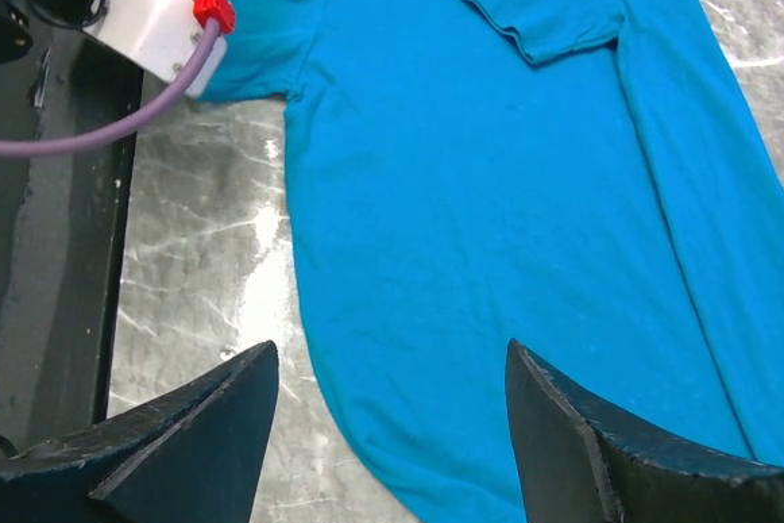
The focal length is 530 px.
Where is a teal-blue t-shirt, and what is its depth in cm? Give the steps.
Position in the image: (526, 158)
Edge pixels: (304, 324), (753, 120)
Size in the image = √((753 − 304)² + (324 − 120)²) = 493 px
Real size ≈ 35.4 cm
Depth = focal length × real size / size in the image = 530 × 35.4 / 493 = 38.1 cm
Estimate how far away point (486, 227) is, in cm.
36.2
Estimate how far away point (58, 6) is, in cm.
29.8
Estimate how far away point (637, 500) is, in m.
0.062
